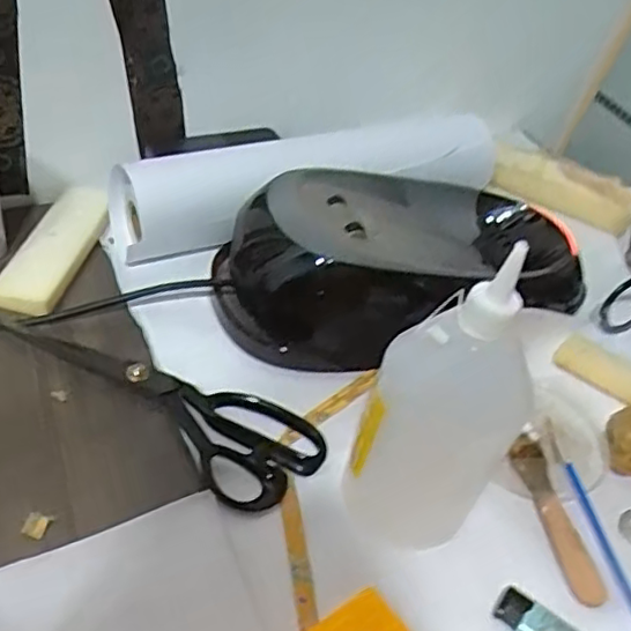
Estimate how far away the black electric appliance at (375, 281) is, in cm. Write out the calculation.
Edges: (212, 269), (584, 269)
True size across the view ~ 28.7 cm
Size in the image = 584 - 212 = 372 px
Focal length ~ 700 px
Distance from the camera = focal length * true size / size in the image = 700 * 28.7 / 372 = 54.0 cm
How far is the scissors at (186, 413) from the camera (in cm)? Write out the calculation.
Edges: (11, 326), (311, 474)
True size across the view ~ 22.8 cm
Size in the image = sqrt((311 - 11)**2 + (474 - 326)**2) = 335 px
Distance from the camera = focal length * true size / size in the image = 700 * 22.8 / 335 = 47.6 cm
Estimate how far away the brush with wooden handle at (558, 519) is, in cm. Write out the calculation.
Edges: (517, 437), (595, 606)
True size across the view ~ 11.4 cm
Size in the image = sqrt((595 - 517)**2 + (606 - 437)**2) = 186 px
Distance from the camera = focal length * true size / size in the image = 700 * 11.4 / 186 = 42.9 cm
